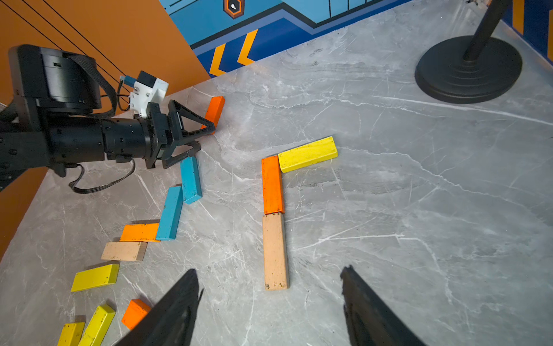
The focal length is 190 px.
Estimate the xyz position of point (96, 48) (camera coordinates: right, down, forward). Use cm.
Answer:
(-42.2, -27.1, 46.8)

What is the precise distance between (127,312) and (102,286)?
10.0 centimetres

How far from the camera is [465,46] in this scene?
0.286 metres

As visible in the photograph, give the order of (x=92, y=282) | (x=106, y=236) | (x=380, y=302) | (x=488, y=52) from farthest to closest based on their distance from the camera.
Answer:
(x=106, y=236)
(x=92, y=282)
(x=488, y=52)
(x=380, y=302)

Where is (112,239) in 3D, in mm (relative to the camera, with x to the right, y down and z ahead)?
(-321, 132, 392)

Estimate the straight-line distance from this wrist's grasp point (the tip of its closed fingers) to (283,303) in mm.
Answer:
185

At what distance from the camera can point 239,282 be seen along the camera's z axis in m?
0.274

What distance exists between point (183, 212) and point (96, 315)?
196 mm

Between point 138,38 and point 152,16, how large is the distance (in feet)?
0.227

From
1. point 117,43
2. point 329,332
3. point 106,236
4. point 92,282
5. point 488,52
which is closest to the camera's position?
point 329,332

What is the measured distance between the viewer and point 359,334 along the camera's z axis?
0.080m

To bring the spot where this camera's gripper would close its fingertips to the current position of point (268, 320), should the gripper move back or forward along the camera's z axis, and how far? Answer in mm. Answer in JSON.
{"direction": "forward", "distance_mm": 148}

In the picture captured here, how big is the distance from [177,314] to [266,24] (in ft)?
1.652

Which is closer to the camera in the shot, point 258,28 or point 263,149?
point 263,149

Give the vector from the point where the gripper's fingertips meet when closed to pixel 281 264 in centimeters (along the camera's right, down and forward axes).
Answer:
(1.4, 6.4, 15.5)

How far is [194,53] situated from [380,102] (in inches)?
17.15

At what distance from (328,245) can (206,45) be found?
19.04 inches

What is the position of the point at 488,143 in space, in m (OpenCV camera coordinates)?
(0.273, -0.030, 0.242)

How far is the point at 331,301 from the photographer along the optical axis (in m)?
0.229

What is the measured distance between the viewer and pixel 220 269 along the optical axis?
29.1 cm

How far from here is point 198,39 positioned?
0.453 metres

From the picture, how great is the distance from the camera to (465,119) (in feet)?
0.863

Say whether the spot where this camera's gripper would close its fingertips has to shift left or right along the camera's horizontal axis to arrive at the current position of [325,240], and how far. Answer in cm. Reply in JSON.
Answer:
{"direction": "right", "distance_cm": 7.2}

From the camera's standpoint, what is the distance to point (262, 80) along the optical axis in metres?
0.442

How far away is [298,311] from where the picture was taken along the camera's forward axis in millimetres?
236

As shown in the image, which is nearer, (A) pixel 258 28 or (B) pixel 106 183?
(A) pixel 258 28
